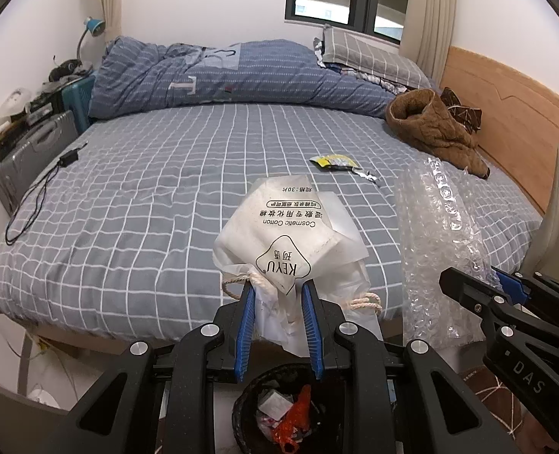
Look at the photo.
the grey checked bed seen at column 165, row 194 vs the spot at column 210, row 284 closest: The spot at column 210, row 284
blue duvet pixel: column 219, row 79
black trash bin pixel: column 290, row 415
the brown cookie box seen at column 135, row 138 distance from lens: Brown cookie box not visible
pixel of the white cosmetic-cotton drawstring bag: column 284, row 243
the spot at column 328, row 243 camera depth: 0.112 m
the spot at column 239, row 425 z-depth: 0.347 m
